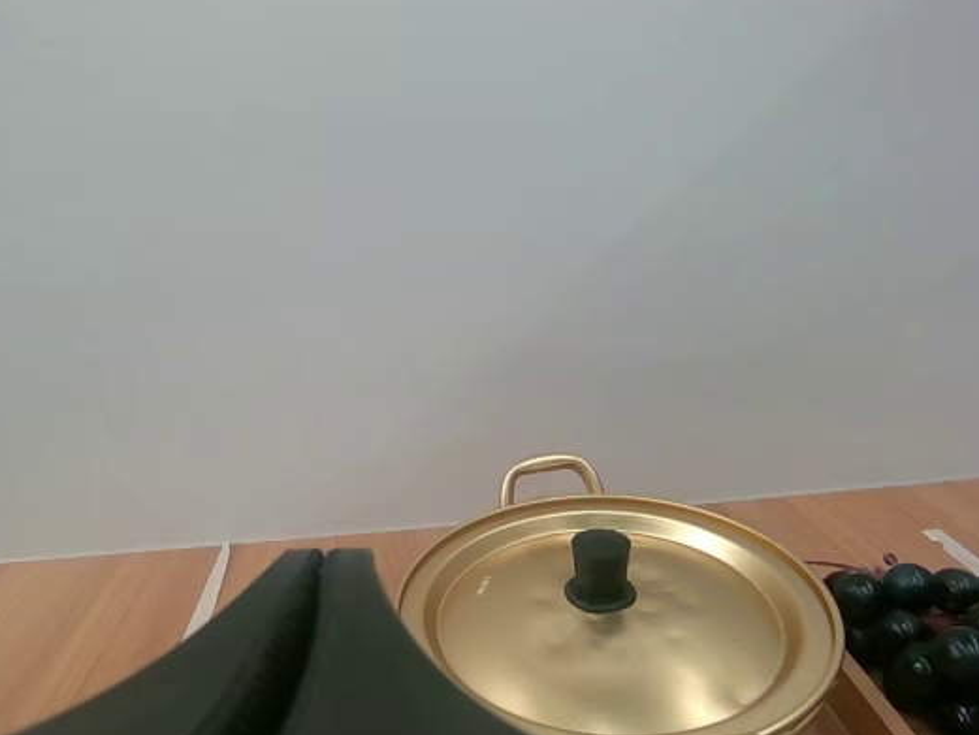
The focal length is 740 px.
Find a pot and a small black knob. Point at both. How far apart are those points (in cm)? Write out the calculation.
Pot: pixel (641, 634), depth ≈ 27.1 cm
Small black knob: pixel (599, 588), depth ≈ 28.6 cm
Offset in the image plane ≈ 1.8 cm
Depth offset = 28.6 - 27.1 = 1.5 cm
Total distance = sqrt(offset in the image plane^2 + depth offset^2) = sqrt(1.8^2 + 1.5^2) = 2.3 cm
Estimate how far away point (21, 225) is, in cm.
44.5
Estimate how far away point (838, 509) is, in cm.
48.2
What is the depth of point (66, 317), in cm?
46.8
